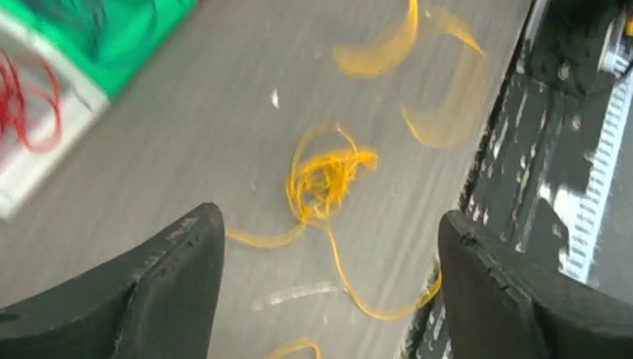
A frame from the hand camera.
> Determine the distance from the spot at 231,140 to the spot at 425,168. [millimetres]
180
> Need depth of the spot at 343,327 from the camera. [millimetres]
464
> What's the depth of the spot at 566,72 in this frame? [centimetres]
54.4
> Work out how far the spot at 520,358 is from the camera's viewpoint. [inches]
3.3
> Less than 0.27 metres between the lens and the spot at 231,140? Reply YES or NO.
NO
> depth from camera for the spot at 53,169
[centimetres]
46.3
